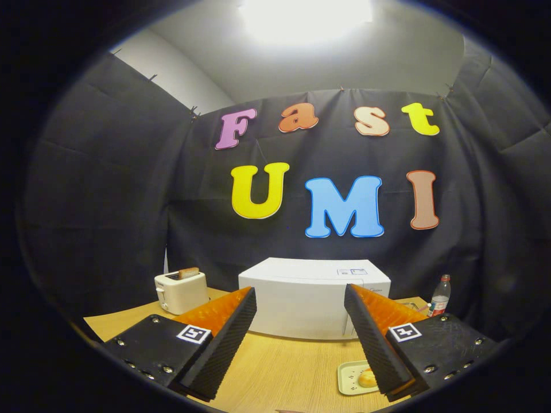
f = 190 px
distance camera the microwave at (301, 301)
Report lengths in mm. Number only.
408

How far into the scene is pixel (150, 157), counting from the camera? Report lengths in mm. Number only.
910

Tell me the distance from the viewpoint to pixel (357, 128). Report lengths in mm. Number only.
815

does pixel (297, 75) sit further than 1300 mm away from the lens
yes

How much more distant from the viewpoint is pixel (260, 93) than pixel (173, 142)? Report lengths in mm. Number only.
1124

